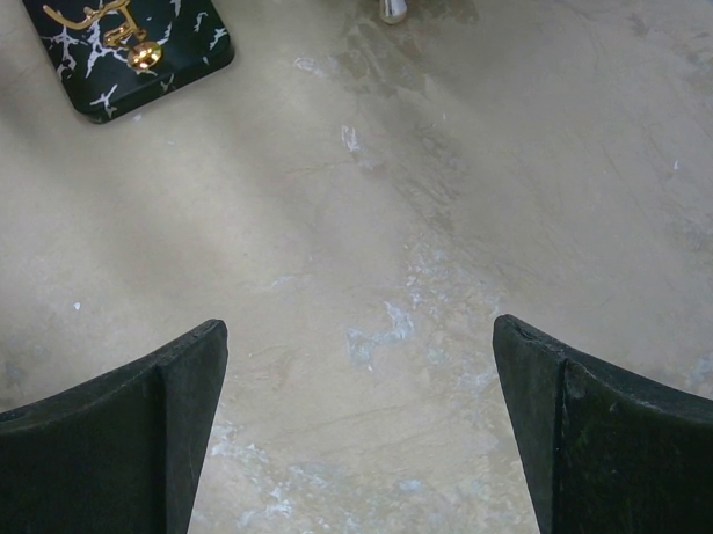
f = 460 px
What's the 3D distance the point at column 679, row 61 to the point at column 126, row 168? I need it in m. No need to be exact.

0.50 metres.

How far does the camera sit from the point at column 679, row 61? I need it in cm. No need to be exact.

41 centimetres.

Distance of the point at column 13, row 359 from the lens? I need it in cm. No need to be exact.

35 centimetres.

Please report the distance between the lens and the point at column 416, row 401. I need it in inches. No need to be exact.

14 inches.

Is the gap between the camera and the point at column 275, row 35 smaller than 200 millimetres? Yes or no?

No.

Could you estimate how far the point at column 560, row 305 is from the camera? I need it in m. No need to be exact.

0.37 metres.

